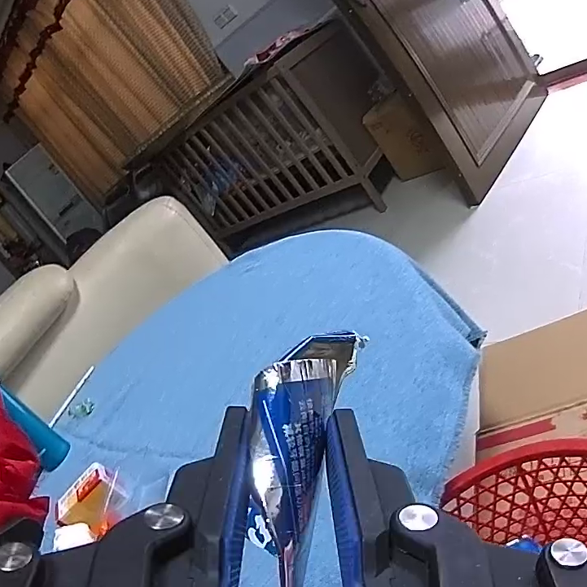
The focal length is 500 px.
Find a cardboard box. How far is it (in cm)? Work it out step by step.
Location: (408, 142)
Edges: (380, 101), (428, 172)
Size in pixels = √((428 − 380)² + (172 − 101)²) = 86 px
Real size ≈ 39.8 cm
Distance = focal length × real size / size in pixels = 500 × 39.8 / 86 = 231.4 cm
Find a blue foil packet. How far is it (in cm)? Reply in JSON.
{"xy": [295, 396], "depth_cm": 11.3}
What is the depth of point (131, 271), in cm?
114.0
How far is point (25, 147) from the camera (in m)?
4.532
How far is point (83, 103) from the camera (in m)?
3.730
